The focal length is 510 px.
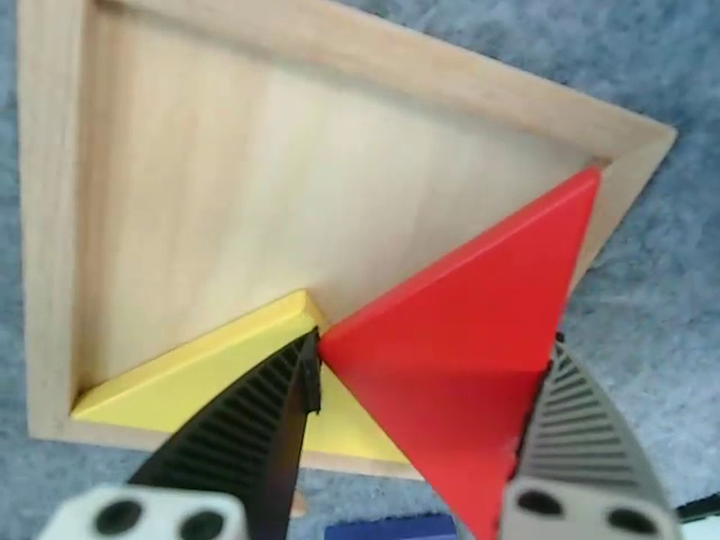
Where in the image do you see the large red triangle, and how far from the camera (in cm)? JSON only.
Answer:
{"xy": [462, 359], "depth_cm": 10.8}

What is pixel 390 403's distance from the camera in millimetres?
119

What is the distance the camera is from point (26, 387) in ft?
0.45

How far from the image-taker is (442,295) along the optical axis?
0.330 ft

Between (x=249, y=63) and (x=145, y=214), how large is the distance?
39 millimetres

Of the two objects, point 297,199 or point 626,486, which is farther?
point 297,199

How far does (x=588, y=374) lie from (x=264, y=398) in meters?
0.06

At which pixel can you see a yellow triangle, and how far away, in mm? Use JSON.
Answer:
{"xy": [190, 376], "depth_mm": 125}

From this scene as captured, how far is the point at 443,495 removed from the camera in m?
0.13

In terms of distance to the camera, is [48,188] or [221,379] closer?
[48,188]

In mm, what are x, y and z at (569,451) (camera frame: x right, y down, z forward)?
(34, 29, 82)

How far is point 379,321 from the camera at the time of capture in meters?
0.11

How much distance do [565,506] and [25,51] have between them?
0.11 m

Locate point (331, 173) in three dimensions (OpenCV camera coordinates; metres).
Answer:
(-0.006, -0.021, 0.108)

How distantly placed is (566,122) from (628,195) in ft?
0.07

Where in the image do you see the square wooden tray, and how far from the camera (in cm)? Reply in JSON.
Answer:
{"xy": [45, 225], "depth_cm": 10.0}

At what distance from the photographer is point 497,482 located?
12.7 cm

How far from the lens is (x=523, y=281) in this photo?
0.312 feet

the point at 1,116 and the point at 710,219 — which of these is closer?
the point at 1,116

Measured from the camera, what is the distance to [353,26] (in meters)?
0.09
